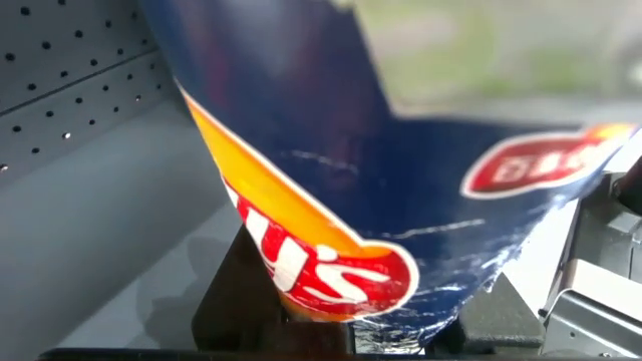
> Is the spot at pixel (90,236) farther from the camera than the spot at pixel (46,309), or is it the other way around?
the spot at pixel (90,236)
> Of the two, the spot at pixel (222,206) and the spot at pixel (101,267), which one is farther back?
the spot at pixel (222,206)
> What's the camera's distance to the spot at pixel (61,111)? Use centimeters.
roughly 27.9 cm
